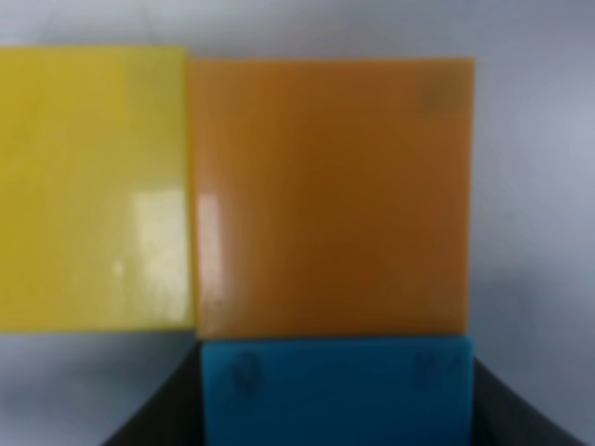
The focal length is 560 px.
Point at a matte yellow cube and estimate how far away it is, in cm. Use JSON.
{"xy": [94, 186], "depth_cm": 9.2}
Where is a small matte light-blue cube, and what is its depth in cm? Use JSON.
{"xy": [337, 388], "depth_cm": 9.1}
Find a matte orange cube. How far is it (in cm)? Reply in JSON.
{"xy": [330, 195], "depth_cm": 8.8}
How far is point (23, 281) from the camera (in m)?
0.094
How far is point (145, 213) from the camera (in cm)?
9.3
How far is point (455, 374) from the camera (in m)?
0.091
